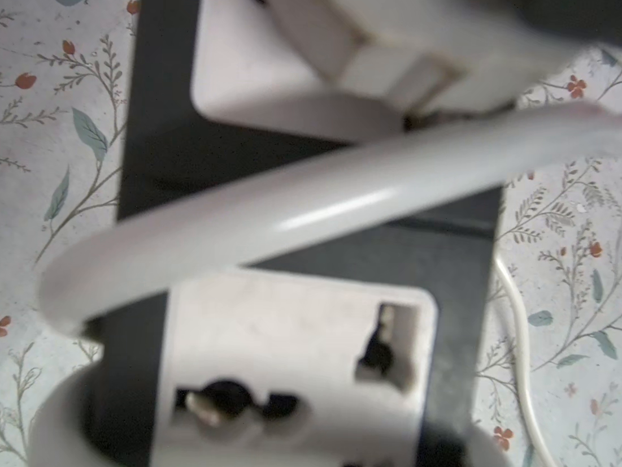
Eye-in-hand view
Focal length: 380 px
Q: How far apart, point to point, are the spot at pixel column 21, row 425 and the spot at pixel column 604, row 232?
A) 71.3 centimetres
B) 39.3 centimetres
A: B) 39.3 centimetres
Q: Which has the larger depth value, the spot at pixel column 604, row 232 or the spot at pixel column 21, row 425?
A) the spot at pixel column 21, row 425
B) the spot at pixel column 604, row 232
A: B) the spot at pixel column 604, row 232
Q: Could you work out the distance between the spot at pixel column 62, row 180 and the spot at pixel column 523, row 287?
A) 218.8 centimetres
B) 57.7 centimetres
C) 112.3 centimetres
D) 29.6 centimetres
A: D) 29.6 centimetres
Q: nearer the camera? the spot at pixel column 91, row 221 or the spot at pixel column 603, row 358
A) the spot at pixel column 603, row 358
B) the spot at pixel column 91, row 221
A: B) the spot at pixel column 91, row 221
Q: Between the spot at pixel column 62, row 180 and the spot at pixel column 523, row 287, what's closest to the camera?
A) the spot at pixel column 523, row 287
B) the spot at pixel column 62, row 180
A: B) the spot at pixel column 62, row 180
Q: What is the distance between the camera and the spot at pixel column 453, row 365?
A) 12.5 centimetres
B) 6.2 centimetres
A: B) 6.2 centimetres
